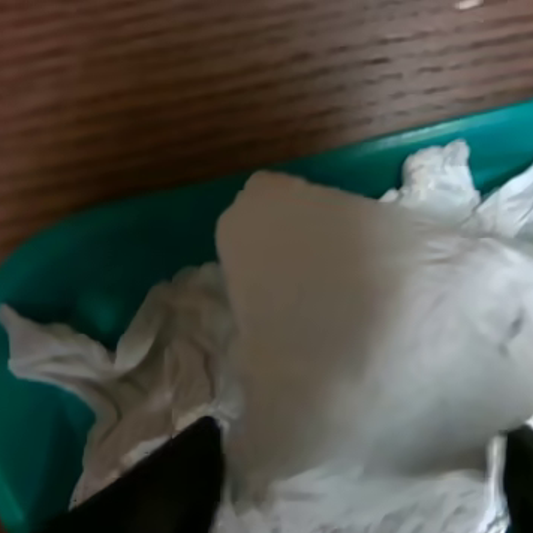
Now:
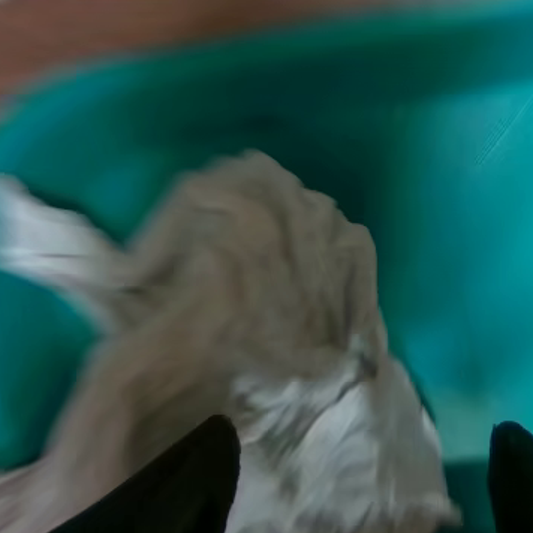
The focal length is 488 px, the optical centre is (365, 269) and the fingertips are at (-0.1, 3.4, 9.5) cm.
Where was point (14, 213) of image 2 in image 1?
[29, 332]
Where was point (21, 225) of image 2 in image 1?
[36, 341]
